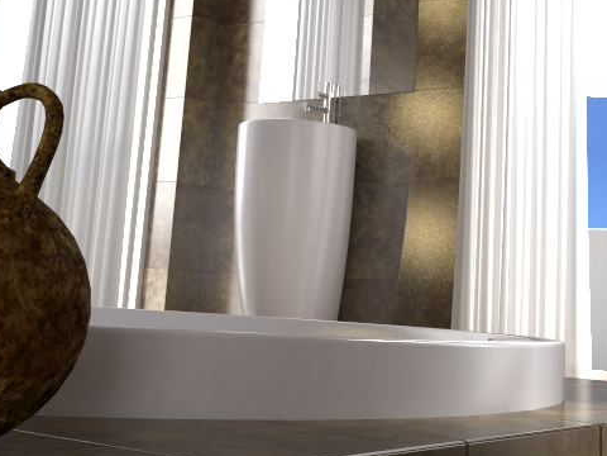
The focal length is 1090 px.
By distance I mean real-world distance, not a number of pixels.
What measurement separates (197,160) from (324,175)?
2.88 feet

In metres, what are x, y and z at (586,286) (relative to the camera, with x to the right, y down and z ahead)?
(0.94, 0.19, 3.70)

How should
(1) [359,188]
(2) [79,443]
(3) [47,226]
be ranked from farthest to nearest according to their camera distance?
(1) [359,188] → (2) [79,443] → (3) [47,226]

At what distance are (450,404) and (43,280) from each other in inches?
26.4

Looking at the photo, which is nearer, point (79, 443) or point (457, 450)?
point (79, 443)

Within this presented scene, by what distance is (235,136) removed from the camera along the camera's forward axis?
4.70 m

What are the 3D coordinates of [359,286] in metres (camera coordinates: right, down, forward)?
(0.22, 0.21, 4.25)

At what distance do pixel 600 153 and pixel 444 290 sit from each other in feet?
48.5

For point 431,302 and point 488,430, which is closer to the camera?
point 488,430

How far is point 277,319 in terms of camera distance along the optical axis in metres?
2.74

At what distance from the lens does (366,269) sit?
4.24 metres

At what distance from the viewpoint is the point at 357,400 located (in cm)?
125

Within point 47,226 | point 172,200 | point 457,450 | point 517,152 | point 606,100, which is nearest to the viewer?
point 47,226

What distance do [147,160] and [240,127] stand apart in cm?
69

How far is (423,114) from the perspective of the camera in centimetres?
414

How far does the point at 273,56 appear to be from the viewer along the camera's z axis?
461cm

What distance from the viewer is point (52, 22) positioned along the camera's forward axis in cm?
403

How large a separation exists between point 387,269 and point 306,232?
384mm

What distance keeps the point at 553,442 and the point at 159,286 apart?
3454 mm

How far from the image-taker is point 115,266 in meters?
4.26

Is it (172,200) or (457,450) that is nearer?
(457,450)

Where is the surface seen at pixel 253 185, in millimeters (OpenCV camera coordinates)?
(-182, -159, 4040)

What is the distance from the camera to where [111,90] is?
14.0 ft
